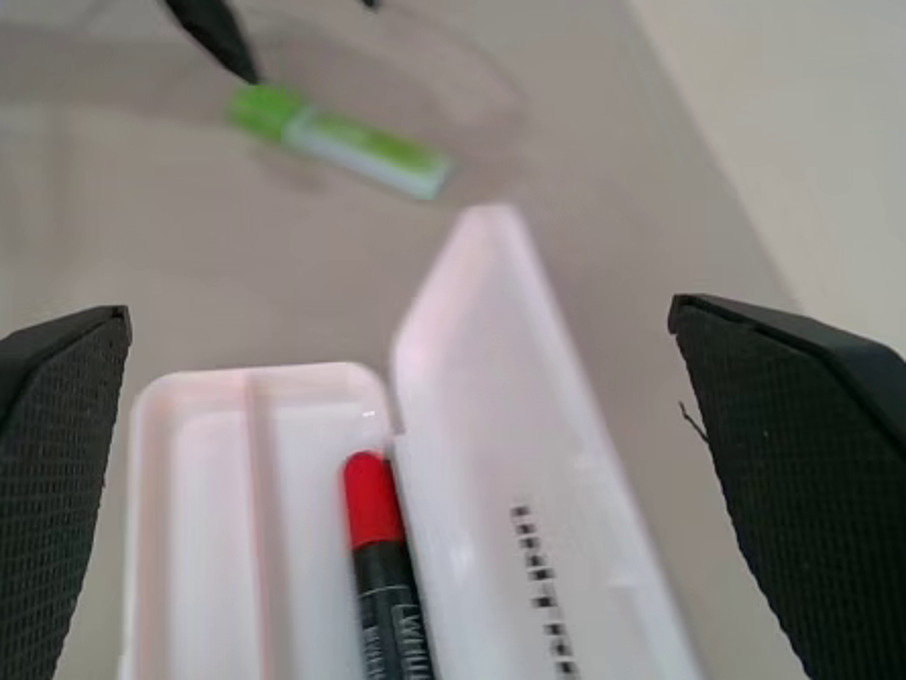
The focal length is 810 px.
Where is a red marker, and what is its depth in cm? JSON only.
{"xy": [387, 593], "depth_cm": 22.3}
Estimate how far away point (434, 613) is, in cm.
21.9
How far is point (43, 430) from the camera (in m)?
0.07
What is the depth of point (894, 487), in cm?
6.3
